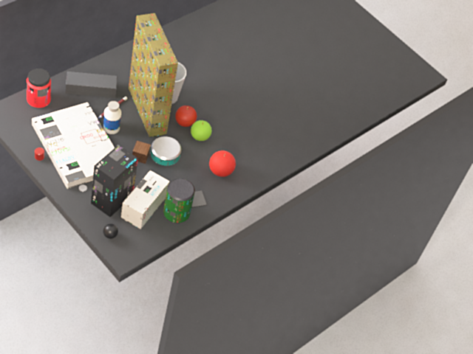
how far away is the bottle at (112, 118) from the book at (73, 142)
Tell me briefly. Around 0.13 m.
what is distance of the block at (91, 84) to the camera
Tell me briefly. Approximately 2.89 m.
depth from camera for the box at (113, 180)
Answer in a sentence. That's 2.53 m.
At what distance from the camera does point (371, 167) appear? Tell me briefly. Roughly 2.63 m from the viewpoint.
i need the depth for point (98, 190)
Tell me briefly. 2.61 m from the camera.
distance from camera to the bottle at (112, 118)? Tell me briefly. Maybe 2.79 m.
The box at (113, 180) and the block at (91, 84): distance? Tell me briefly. Straight line: 0.46 m.
